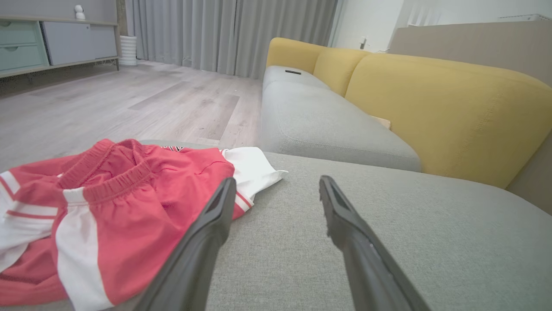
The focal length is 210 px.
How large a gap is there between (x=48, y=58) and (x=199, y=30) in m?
2.227

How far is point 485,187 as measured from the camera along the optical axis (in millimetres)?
543

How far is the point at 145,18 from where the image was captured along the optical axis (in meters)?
3.157

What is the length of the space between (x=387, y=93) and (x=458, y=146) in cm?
53.8

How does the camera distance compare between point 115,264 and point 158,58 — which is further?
point 158,58

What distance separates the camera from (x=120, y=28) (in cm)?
262.9

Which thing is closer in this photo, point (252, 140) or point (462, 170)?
point (462, 170)

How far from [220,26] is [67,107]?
2663mm

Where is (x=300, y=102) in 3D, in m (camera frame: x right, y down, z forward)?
(0.118, -0.298, 1.003)

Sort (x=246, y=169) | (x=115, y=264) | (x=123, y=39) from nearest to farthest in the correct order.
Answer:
(x=115, y=264) → (x=246, y=169) → (x=123, y=39)

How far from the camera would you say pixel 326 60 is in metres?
2.281

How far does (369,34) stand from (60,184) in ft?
8.422

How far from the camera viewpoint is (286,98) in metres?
1.064

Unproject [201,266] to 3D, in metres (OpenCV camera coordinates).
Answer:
(-0.023, 0.032, 0.065)

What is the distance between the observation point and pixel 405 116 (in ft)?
3.141

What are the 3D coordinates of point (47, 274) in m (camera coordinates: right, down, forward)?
(-0.203, 0.097, 0.173)

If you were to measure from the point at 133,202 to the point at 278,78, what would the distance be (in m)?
1.668

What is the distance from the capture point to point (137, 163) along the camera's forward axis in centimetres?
23.8

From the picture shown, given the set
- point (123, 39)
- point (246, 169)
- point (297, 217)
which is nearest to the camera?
point (297, 217)

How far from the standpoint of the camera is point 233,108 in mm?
1974

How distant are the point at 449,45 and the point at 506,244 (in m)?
1.282

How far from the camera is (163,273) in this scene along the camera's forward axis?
0.059 meters

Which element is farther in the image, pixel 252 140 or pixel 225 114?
pixel 225 114
